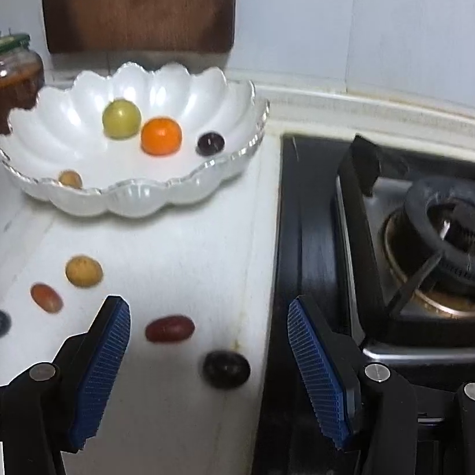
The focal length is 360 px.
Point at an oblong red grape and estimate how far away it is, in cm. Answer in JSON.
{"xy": [169, 328], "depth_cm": 21.9}
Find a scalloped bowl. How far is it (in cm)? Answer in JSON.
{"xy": [233, 162], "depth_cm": 28.9}
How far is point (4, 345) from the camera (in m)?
0.216
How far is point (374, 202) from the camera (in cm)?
31.8
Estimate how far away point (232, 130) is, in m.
0.395
